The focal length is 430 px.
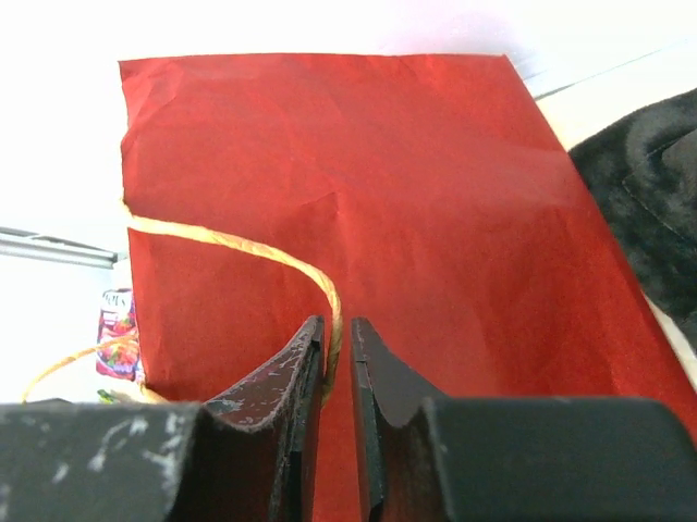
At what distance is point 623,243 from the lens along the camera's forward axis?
11.57 inches

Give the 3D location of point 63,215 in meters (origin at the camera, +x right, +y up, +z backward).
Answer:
(-0.460, 0.079, -0.682)

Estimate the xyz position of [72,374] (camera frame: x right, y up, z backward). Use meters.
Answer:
(-0.508, -0.203, -0.777)

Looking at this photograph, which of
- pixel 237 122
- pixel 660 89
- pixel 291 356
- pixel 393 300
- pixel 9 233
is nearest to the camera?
pixel 291 356

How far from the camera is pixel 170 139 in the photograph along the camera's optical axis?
0.667 feet

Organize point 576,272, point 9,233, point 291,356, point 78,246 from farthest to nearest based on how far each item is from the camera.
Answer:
point 78,246 → point 9,233 → point 576,272 → point 291,356

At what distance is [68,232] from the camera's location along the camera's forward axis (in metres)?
0.758

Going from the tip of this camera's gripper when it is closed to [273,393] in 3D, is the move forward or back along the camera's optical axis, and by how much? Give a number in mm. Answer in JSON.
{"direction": "back", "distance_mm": 68}

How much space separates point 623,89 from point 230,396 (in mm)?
367

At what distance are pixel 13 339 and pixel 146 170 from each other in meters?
0.734

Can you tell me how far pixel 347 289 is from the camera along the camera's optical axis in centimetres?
19.4

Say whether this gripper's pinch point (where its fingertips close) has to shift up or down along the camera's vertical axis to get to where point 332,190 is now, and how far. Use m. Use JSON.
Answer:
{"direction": "up", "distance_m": 0.057}

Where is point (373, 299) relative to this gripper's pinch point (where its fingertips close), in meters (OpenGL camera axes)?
(0.015, 0.004, -0.046)

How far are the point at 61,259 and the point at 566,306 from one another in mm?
865

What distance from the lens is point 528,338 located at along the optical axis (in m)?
0.218

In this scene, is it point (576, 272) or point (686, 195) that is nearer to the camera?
point (576, 272)

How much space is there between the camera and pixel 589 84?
13.20 inches

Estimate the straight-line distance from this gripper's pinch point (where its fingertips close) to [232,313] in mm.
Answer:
51

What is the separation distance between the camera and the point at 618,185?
0.981ft

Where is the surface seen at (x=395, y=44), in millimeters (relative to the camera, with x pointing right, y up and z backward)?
(39, 183, -350)

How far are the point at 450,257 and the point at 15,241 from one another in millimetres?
822

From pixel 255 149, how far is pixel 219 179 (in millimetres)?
27

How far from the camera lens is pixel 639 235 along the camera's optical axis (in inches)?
11.27

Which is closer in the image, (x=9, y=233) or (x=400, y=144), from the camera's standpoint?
(x=400, y=144)

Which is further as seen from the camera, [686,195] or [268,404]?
[686,195]

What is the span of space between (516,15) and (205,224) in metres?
0.291

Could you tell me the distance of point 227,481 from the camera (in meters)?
0.039
